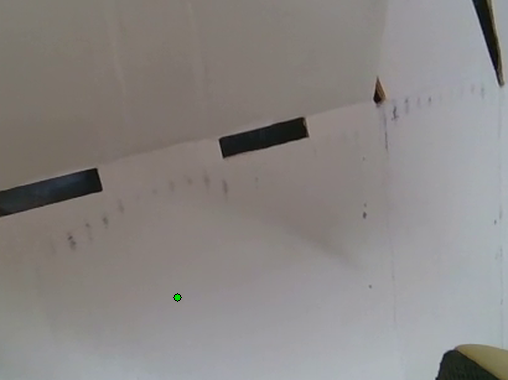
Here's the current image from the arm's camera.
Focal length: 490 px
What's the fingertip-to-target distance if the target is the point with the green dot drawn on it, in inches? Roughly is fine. 1
